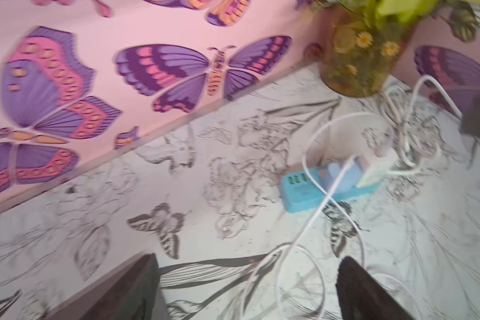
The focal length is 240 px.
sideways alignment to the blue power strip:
Right 3.2 in.
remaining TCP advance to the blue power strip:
8.4 in.
